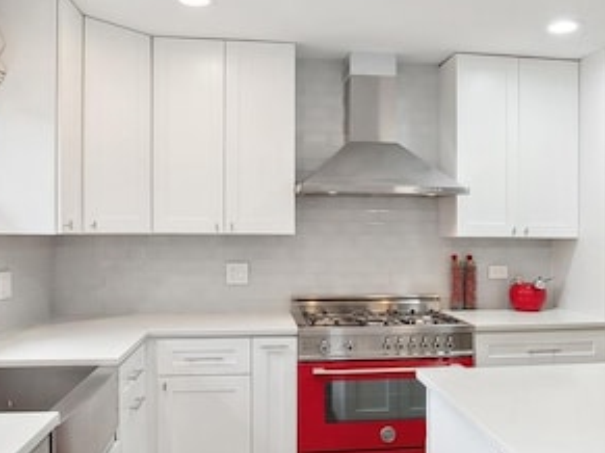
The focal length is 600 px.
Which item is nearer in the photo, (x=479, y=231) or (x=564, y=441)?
(x=564, y=441)

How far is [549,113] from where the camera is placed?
352 centimetres

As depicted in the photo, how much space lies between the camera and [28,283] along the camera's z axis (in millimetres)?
3173

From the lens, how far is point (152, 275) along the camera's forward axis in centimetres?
360

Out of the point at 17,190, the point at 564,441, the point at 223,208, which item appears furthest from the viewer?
the point at 223,208

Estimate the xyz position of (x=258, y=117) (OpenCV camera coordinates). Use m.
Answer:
(-0.23, -0.60, 3.35)

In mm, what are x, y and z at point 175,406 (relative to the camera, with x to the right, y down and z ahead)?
(-614, 884, 2990)

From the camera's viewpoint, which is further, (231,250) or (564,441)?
(231,250)

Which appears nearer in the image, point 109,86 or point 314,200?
point 109,86

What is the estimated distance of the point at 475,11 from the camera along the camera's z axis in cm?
283

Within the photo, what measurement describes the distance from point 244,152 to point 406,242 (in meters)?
1.16

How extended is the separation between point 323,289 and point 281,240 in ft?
1.30

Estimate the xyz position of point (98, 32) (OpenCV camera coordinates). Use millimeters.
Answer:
(-982, -944, 3019)

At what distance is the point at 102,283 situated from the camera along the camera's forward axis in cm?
356

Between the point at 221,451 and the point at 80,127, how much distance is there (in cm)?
171

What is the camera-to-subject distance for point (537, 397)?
166 centimetres

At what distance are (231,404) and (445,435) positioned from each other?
147cm

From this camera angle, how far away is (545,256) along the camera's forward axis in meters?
3.83

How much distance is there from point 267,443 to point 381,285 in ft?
3.95

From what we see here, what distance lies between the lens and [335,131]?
12.2ft

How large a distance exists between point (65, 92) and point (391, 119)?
5.72 ft

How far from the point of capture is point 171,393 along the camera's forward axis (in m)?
2.99

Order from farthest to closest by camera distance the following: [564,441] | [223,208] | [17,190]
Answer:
[223,208] > [17,190] > [564,441]
